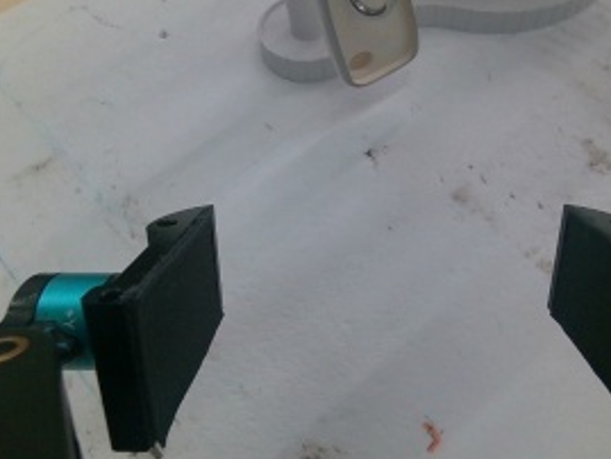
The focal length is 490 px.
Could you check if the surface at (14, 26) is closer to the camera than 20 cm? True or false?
False
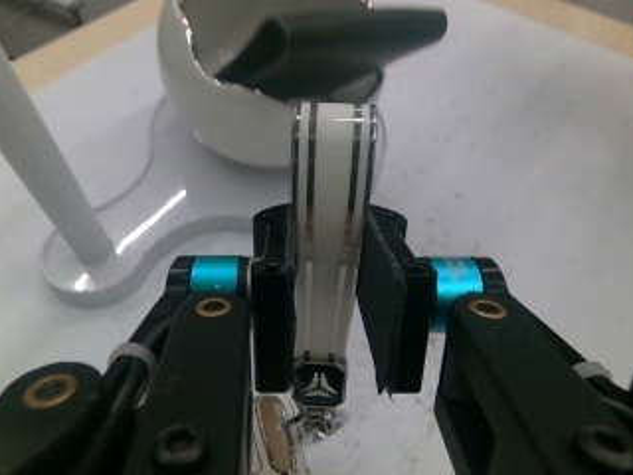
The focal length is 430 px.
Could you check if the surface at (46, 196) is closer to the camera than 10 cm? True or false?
False
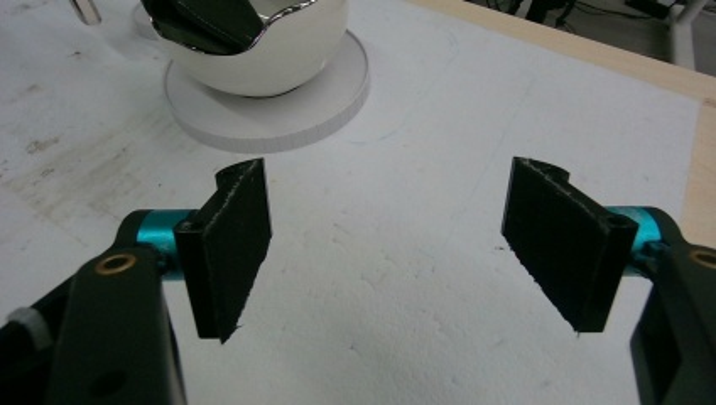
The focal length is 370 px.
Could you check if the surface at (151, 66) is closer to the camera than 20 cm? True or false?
False
